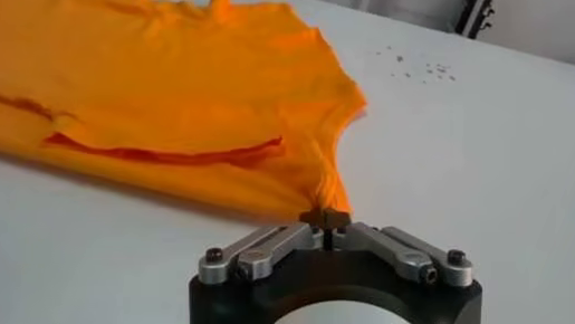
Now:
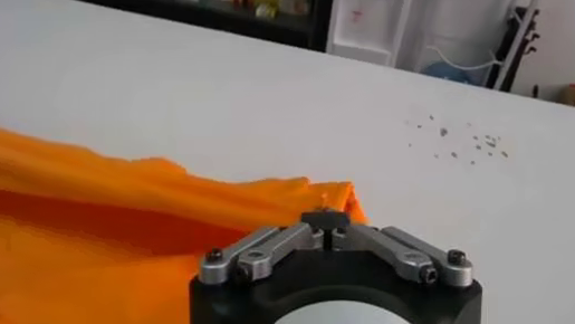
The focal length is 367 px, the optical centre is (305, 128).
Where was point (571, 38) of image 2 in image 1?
[522, 16]
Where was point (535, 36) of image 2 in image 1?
[490, 11]
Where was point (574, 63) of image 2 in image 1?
[524, 40]
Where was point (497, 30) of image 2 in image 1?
[456, 6]
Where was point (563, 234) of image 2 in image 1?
[496, 134]
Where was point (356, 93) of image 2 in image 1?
[323, 26]
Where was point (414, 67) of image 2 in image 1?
hidden
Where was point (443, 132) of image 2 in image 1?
[401, 60]
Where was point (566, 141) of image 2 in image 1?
[506, 74]
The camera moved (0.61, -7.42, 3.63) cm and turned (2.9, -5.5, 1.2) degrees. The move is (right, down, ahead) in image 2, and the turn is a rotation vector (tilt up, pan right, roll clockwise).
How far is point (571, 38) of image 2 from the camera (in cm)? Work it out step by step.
Same point in image 1: (522, 16)
Lens distortion: small
Corrected for the turn = (522, 16) rotated by (-2.9, 5.5, -1.2) degrees = (566, 24)
Disparity in y = 24 − 38 = -14 px
Pixels from centre = 24 − 128 = -104 px
Depth = (focal length × move down − pixels from centre × move ahead) ÷ disparity = (367 × (-7.42) − (-104) × 3.63) ÷ (-14) = (-2723.14 − (-377.52)) ÷ (-14) = -2345.62 ÷ (-14) = 167.5 cm
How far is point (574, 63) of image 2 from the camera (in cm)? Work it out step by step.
Same point in image 1: (524, 40)
Lens distortion: small
Corrected for the turn = (524, 40) rotated by (-2.9, 5.5, -1.2) degrees = (570, 49)
Disparity in y = 49 − 63 = -14 px
Pixels from centre = 49 − 128 = -79 px
Depth = (focal length × move down − pixels from centre × move ahead) ÷ disparity = (367 × (-7.42) − (-79) × 3.63) ÷ (-14) = (-2723.14 − (-286.77)) ÷ (-14) = -2436.37 ÷ (-14) = 174.0 cm
